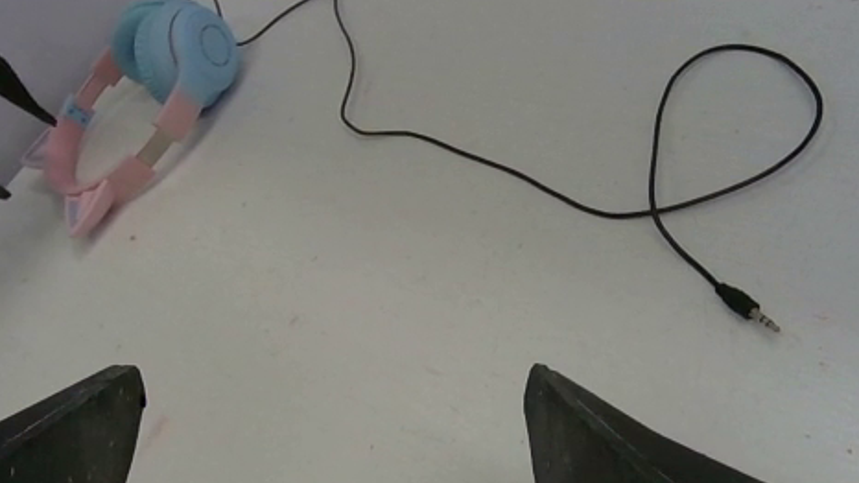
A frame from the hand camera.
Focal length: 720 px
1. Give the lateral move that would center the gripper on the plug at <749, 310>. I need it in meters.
right 0.17 m
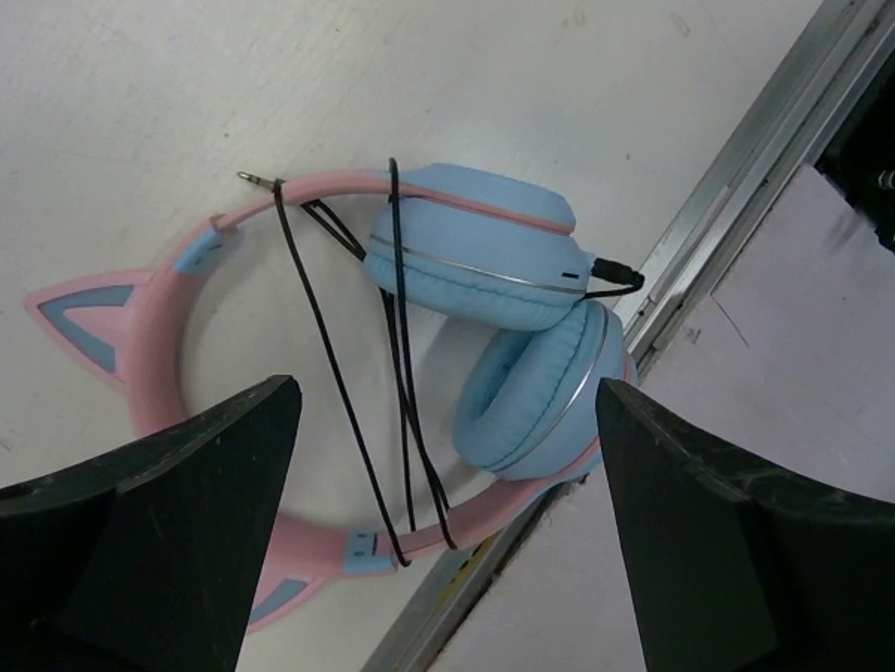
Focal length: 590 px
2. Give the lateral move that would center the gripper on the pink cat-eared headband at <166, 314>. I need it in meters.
left 0.12 m
